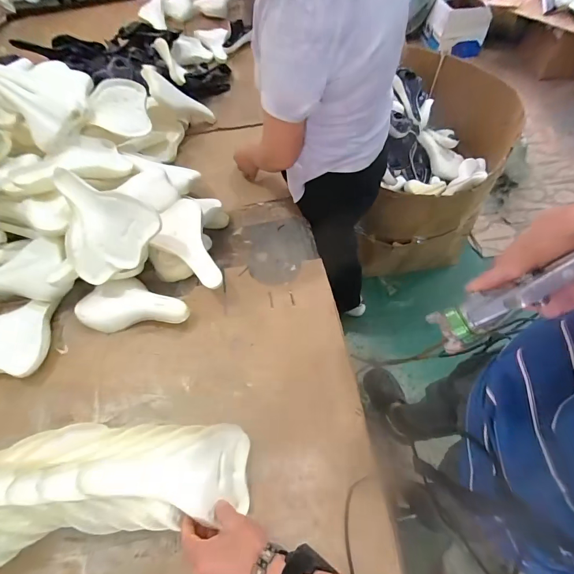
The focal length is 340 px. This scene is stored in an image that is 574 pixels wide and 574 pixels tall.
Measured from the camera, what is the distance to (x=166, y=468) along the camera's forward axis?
0.493 m

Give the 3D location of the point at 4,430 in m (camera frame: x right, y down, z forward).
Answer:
(-0.512, 0.260, 0.615)

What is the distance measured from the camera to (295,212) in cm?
92.3

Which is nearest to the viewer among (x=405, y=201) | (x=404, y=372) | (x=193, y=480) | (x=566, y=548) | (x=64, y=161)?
(x=566, y=548)

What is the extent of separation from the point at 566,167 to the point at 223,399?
253.9 cm

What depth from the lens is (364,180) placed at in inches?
41.26

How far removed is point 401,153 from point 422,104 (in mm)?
250

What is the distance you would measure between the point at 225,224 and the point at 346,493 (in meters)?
0.667

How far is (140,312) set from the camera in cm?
68.1

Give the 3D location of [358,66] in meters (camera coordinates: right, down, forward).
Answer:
(0.125, -0.384, 0.590)

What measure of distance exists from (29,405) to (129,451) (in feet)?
0.951

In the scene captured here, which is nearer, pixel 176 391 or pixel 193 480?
pixel 193 480

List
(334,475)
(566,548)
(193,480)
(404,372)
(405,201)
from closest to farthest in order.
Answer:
(566,548), (193,480), (334,475), (405,201), (404,372)

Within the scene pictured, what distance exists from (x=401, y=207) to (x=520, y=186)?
4.236 ft

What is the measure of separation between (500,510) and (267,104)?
66.1cm

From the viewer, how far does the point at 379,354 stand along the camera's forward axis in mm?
1436

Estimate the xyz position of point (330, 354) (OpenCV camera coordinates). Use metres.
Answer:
(0.087, 0.137, 0.689)

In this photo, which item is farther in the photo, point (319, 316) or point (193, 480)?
point (319, 316)

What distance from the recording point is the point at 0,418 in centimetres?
62.6

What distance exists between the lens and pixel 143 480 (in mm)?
471

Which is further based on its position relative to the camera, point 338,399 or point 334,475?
point 338,399

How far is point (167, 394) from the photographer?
63.6 centimetres

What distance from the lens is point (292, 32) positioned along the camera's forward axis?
0.515 m
